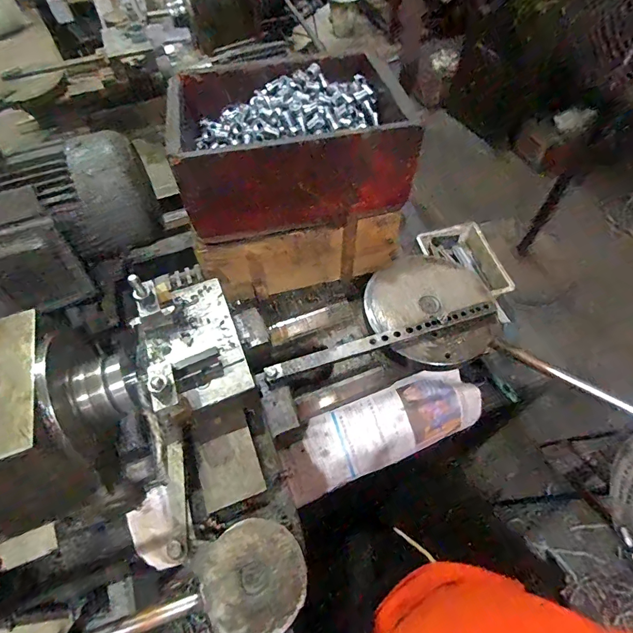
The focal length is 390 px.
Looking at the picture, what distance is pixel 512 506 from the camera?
629mm

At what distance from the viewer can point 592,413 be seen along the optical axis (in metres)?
0.69

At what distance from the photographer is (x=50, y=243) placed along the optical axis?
0.57 m

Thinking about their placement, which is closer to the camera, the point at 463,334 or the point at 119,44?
the point at 463,334

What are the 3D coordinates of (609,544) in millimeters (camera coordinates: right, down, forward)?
(414, 322, 571)

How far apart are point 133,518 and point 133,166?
0.53 meters

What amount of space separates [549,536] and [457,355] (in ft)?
1.04

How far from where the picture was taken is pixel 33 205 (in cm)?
54.3

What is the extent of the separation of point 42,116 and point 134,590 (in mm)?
1210

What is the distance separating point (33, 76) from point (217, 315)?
1.08m

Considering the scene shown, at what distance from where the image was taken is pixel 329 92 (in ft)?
2.10

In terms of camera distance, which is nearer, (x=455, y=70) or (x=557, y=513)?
(x=557, y=513)

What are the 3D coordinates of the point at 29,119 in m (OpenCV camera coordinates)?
(-0.813, -0.558, 1.071)

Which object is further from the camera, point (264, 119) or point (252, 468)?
point (264, 119)

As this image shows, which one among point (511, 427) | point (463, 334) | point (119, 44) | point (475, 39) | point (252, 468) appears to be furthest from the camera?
point (475, 39)

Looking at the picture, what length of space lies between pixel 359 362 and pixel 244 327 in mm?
174

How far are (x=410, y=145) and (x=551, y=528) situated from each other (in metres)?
0.61

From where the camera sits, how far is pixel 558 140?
1.81m

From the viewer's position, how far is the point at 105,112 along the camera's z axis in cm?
115.2

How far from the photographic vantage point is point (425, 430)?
1.992 ft

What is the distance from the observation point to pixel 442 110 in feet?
7.94

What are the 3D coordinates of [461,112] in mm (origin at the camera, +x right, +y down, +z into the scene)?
(870, -1226, 2350)

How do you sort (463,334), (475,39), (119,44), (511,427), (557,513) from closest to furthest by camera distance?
(463,334) → (557,513) → (511,427) → (119,44) → (475,39)
